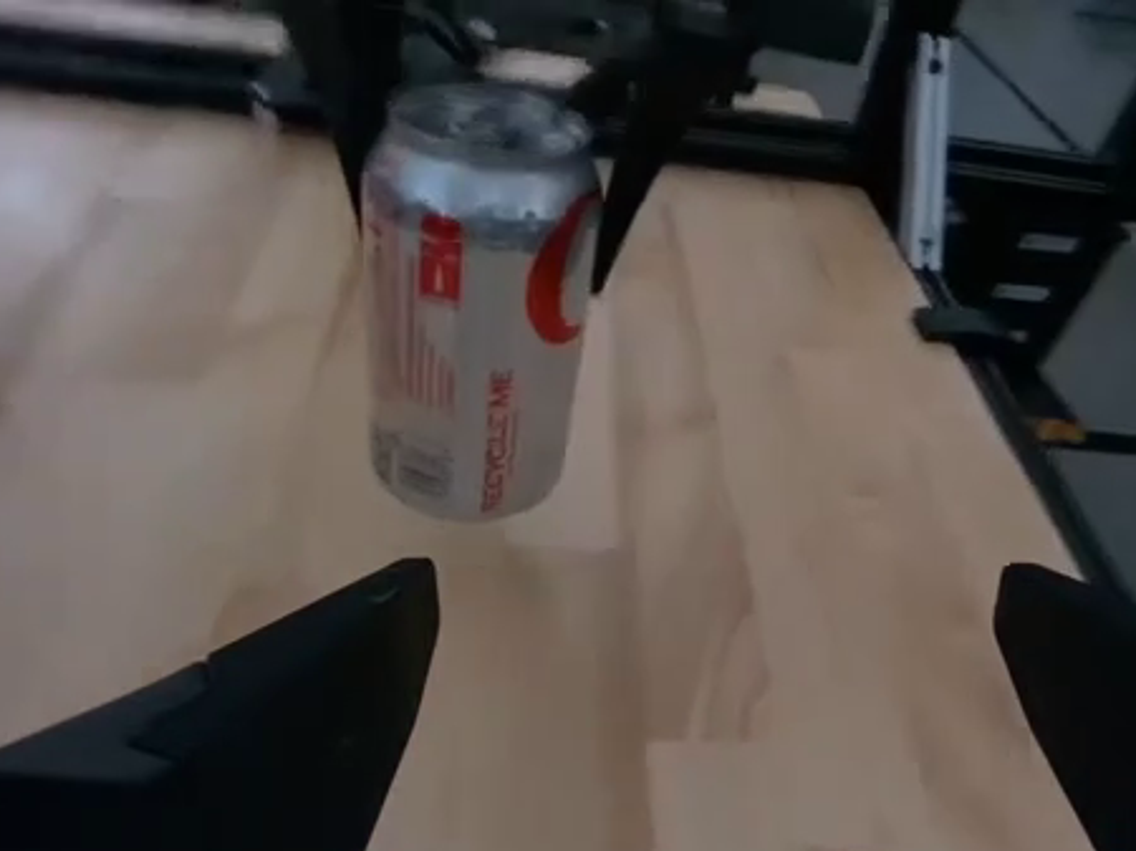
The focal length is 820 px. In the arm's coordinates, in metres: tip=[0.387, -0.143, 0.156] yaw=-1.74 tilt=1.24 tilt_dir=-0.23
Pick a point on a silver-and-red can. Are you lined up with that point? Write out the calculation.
Silver-and-red can: at (480, 193)
Where the gripper would land, going straight down: below the picture
Gap right in the picture ≈ -0.053 m
Gap up in the picture ≈ 0.125 m
Picture right, in the arm's axes = (cos(yaw), sin(yaw)) = (cos(-1.74), sin(-1.74)) = (-0.168, -0.986)
Picture up, in the arm's axes = (-sin(yaw), cos(yaw)) = (0.986, -0.168)
Move = gap right * picture right + gap up * picture up = -0.053 * (-0.168, -0.986) + 0.125 * (0.986, -0.168) = (0.132, 0.031) m
Target = tip + move = (0.387, -0.143) + (0.132, 0.031) = (0.519, -0.112) m
Distance to move = sqrt(0.132^2 + 0.031^2) = 0.136 m
Lined up (within 0.02 m)? 0.136 >= 0.02, so no
